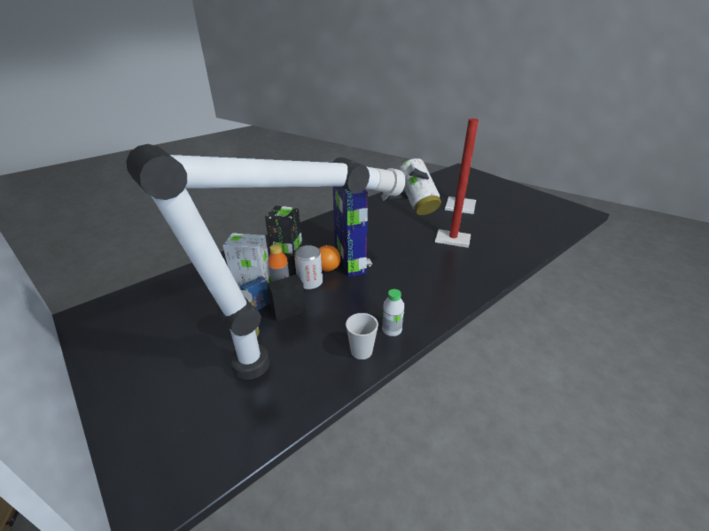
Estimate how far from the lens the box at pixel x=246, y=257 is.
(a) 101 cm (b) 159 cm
a
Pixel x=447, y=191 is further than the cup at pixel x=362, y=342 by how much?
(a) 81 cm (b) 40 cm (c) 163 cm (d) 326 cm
a
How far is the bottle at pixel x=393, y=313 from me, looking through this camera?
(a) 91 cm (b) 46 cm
a
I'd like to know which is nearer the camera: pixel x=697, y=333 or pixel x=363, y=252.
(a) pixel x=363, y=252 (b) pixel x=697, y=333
a
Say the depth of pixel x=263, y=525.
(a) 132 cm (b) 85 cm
a
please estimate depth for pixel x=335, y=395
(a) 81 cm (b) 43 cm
a
